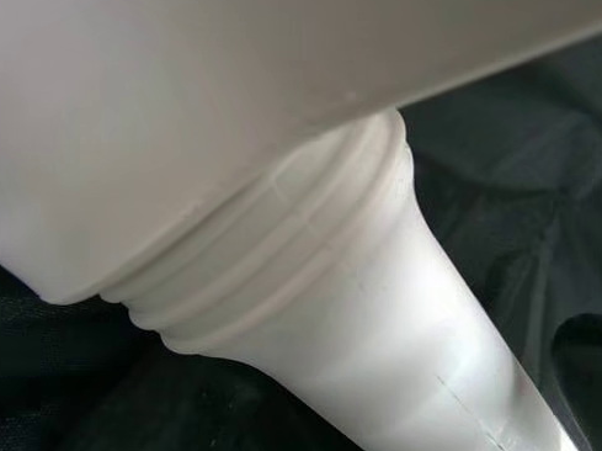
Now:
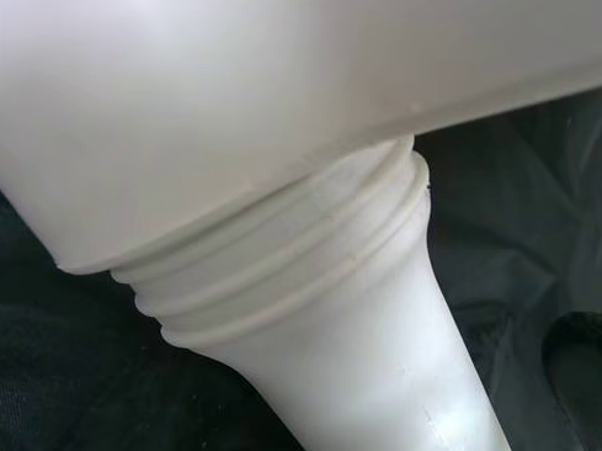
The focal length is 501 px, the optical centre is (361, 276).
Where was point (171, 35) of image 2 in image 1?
out of view
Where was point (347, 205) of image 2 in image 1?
moved
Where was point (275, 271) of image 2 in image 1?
moved
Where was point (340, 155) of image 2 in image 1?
moved
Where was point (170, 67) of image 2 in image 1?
out of view
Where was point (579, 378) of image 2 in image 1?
on the gripper
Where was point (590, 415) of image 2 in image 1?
on the gripper
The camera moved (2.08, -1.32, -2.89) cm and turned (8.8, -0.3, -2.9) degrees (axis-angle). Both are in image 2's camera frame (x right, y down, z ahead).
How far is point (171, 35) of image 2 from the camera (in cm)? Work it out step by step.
Same point in image 1: out of view, so can't triangulate
Depth ≈ 5.2 cm
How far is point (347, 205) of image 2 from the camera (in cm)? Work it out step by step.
Same point in image 1: it moved, so can't triangulate
Depth ≈ 5.8 cm
